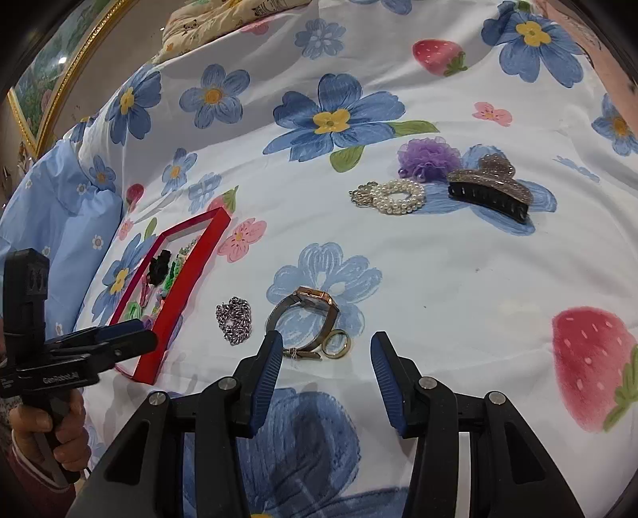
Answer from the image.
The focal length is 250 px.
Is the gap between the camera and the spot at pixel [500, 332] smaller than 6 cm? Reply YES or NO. NO
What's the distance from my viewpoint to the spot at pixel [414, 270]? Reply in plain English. Roughly 19.4 cm.
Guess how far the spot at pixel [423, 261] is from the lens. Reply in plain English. The depth is 19.5 cm.
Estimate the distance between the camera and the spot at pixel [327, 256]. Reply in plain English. Depth: 23.8 cm.
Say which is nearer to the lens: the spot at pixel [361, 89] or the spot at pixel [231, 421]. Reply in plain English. The spot at pixel [231, 421] sits closer.
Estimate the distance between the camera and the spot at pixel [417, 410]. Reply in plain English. Estimated at 6.8 cm.
